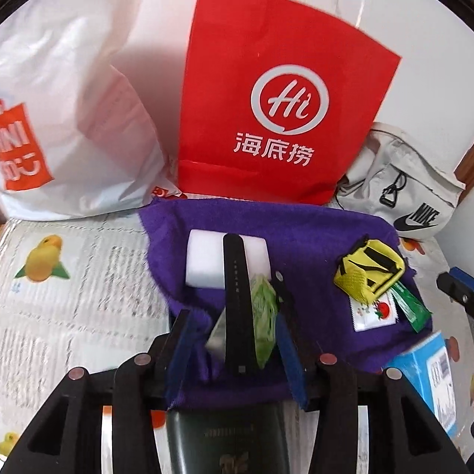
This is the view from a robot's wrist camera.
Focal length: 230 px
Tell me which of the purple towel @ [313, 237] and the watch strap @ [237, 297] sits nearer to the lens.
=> Closer: the watch strap
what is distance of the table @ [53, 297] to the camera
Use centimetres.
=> The depth is 18.3cm.
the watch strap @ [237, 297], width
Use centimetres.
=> I'd estimate 2.1cm.
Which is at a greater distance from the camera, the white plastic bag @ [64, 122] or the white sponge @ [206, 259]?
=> I'd go with the white sponge.
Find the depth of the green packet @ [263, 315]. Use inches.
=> 7.0in, roughly.
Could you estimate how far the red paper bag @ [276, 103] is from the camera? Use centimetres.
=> Looks like 19.9cm.
